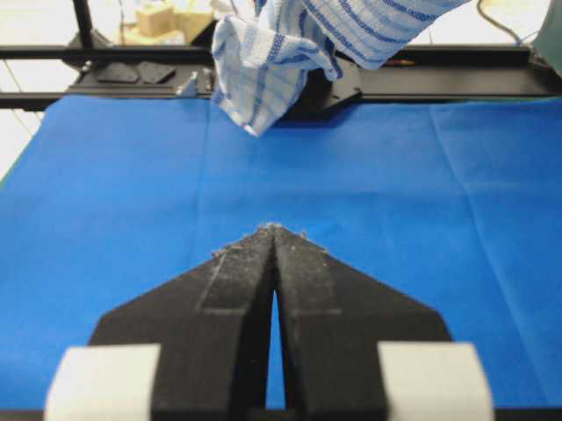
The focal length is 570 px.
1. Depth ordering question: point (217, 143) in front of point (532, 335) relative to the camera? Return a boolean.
false
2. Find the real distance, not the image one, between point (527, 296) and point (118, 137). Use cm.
48.4
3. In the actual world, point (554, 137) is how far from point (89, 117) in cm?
58.7
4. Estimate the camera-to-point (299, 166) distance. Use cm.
64.8
